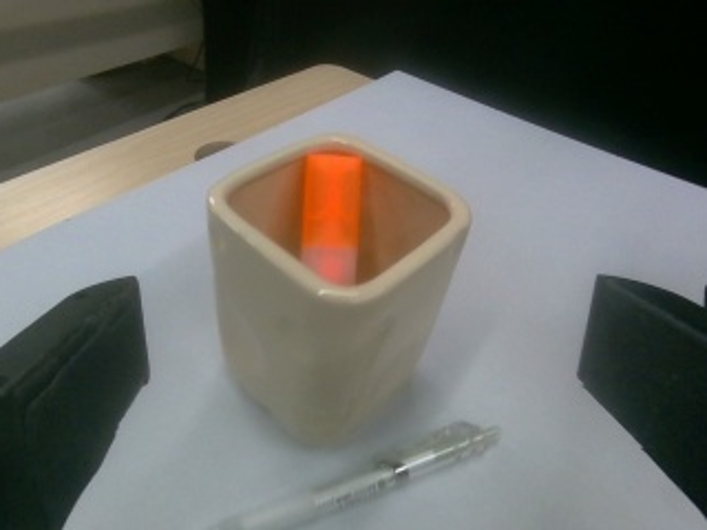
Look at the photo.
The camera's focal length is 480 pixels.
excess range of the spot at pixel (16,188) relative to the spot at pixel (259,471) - 0.146 m
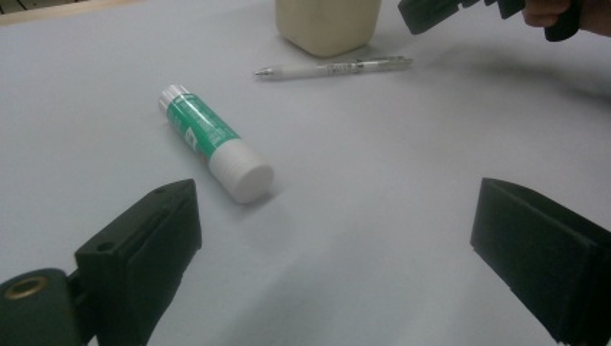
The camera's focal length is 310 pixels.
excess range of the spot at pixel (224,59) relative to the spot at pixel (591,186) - 0.081 m
